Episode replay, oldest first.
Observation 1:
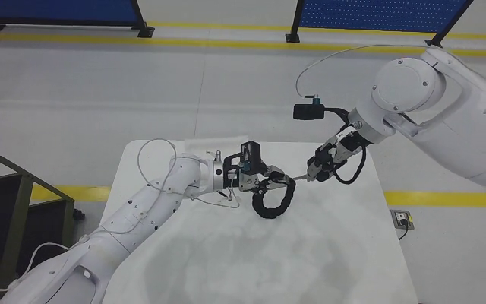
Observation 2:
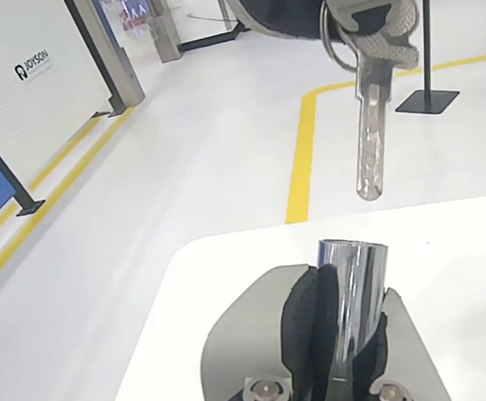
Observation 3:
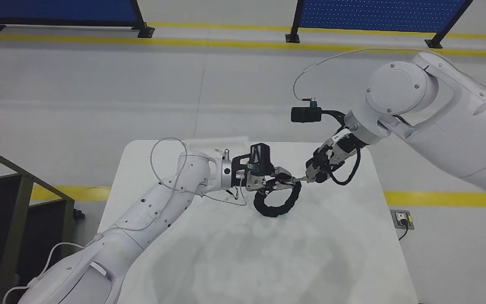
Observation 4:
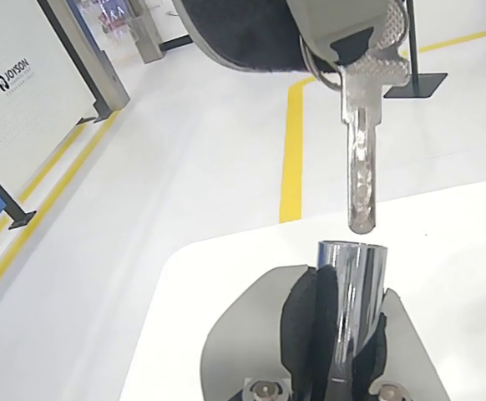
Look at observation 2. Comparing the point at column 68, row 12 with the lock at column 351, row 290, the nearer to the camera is the lock at column 351, row 290.
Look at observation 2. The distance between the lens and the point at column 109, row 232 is 7.2ft.
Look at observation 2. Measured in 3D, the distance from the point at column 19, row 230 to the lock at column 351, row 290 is 9.2ft.
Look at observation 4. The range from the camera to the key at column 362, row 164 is 0.3ft.
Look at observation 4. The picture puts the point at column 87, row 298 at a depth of 5.8ft.
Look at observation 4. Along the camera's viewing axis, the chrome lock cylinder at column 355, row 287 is 0.3ft out.
